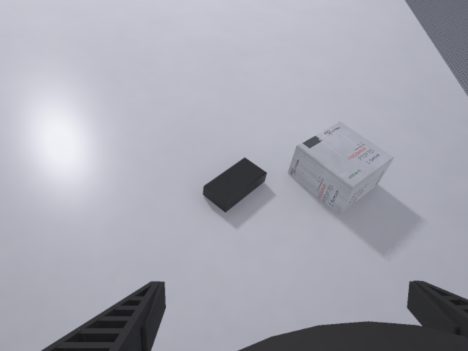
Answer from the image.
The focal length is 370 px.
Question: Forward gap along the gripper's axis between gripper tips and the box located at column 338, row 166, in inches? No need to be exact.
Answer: approx. 7 in

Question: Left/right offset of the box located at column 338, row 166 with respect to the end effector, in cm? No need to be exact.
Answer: 7 cm right

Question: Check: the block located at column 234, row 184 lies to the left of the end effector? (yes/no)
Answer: yes

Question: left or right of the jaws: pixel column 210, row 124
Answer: left

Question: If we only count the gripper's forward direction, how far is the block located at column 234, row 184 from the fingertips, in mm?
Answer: approx. 178 mm

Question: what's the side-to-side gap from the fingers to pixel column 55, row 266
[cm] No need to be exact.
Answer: 14 cm left

